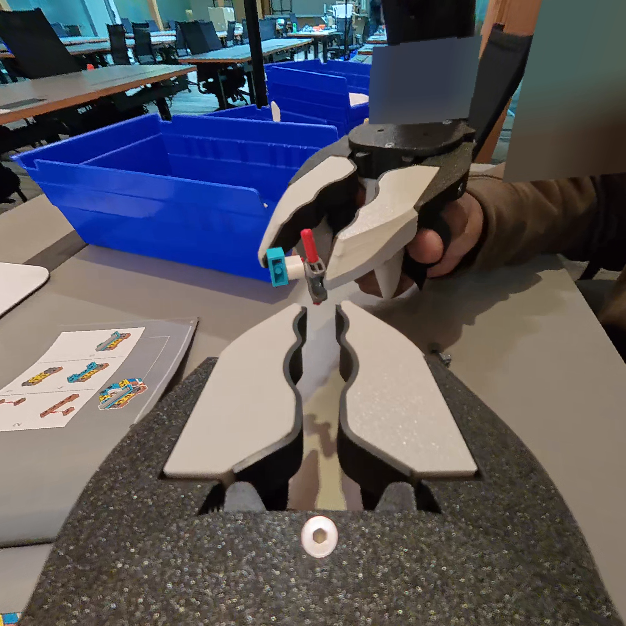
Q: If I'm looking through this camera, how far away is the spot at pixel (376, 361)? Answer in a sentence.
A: The distance from the camera to the spot at pixel (376, 361) is 9.2 cm.
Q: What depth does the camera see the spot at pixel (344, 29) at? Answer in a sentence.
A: The spot at pixel (344, 29) lies at roughly 492.5 cm from the camera.
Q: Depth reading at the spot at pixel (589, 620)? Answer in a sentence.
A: The spot at pixel (589, 620) lies at roughly 4.1 cm from the camera.
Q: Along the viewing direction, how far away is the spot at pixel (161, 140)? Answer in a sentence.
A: The camera is separated from the spot at pixel (161, 140) by 47.9 cm.
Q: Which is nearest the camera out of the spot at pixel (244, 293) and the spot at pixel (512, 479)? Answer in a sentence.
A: Of the spot at pixel (244, 293) and the spot at pixel (512, 479), nearest the camera position is the spot at pixel (512, 479).
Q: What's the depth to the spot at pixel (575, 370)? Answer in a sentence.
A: The spot at pixel (575, 370) has a depth from the camera of 23.3 cm.
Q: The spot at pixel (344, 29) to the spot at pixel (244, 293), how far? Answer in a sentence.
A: Between the spot at pixel (344, 29) and the spot at pixel (244, 293), the distance is 634.3 cm.
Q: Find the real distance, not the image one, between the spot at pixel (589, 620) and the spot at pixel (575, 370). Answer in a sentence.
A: A string stretched from the spot at pixel (589, 620) to the spot at pixel (575, 370) would measure 25.6 cm.
